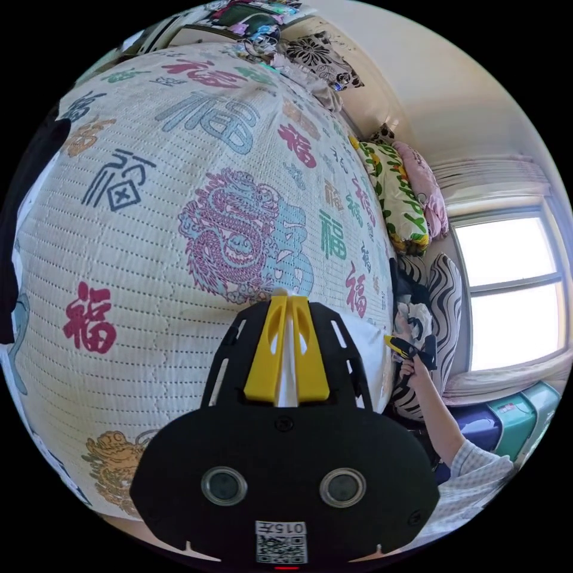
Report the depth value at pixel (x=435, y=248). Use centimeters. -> approx. 111.7 centimeters
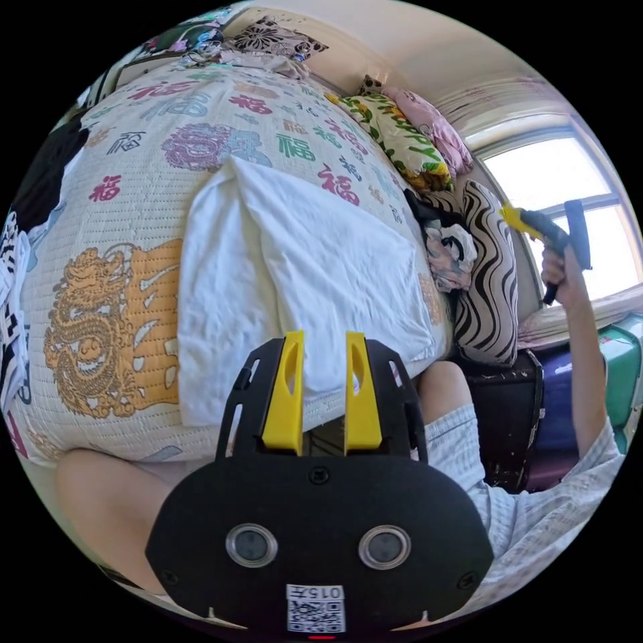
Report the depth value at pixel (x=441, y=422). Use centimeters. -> approx. 37.8 centimeters
